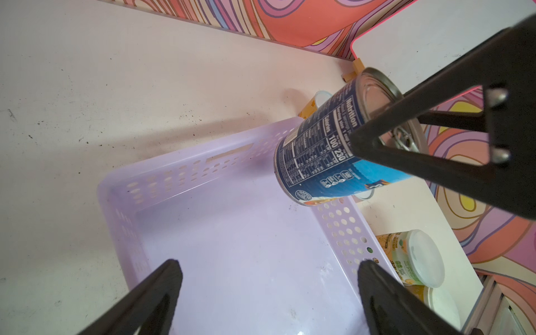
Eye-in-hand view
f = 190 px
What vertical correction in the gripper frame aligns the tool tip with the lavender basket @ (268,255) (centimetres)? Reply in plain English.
The gripper's vertical error to the lavender basket @ (268,255), expressed in its own frame, is 14 centimetres down.
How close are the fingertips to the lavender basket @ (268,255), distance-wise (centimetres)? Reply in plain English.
The lavender basket @ (268,255) sits 18 centimetres from the gripper's fingertips.
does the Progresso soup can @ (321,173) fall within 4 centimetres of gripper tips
no
